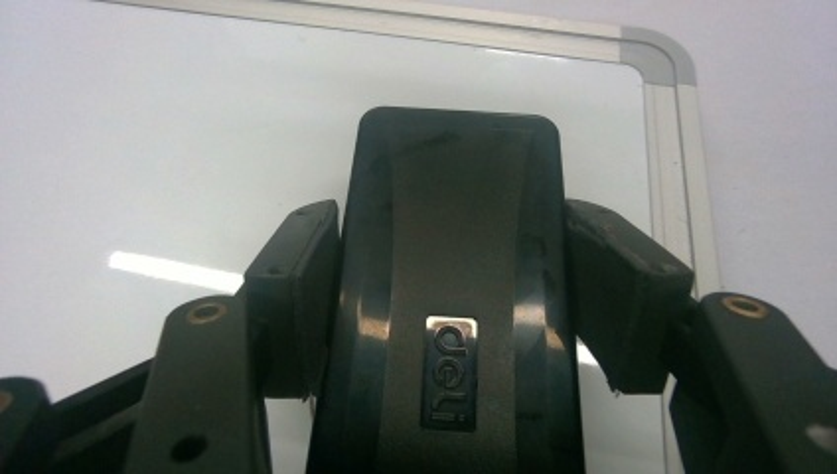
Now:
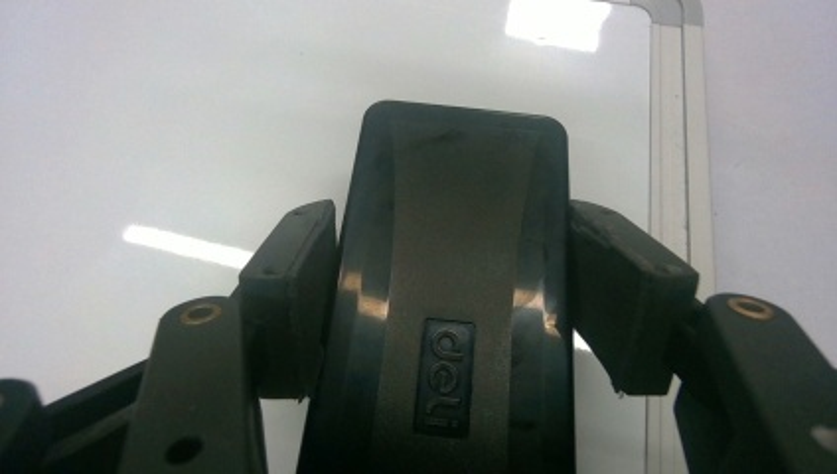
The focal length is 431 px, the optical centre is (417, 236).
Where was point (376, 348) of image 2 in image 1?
moved
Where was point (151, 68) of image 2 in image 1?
[115, 146]
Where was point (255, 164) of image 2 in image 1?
[230, 253]
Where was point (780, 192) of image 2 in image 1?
[787, 259]
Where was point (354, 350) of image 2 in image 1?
moved
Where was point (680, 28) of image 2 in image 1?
[672, 87]
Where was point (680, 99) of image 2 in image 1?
[678, 165]
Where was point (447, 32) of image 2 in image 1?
[431, 97]
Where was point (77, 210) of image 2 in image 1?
[33, 313]
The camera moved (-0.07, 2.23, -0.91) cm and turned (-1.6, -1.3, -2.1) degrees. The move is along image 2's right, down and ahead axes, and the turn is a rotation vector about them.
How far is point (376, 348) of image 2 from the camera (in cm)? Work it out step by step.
Same point in image 1: it moved, so can't triangulate
Depth ~ 7.7 cm
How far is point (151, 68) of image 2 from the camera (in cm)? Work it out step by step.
Same point in image 1: (115, 146)
Lens distortion: small
Corrected for the turn = (115, 146) rotated by (1.6, 1.3, 2.1) degrees = (131, 124)
Parallax in y = 124 - 68 = 56 px
Pixels from centre = 124 - 236 = -112 px
Depth = (focal length * move down - pixels from centre * move ahead) / parallax = (431 * 2.23 - (-112) * (-0.91)) / 56 = (961.13 - 101.92) / 56 = 859.21 / 56 = 15.3 cm
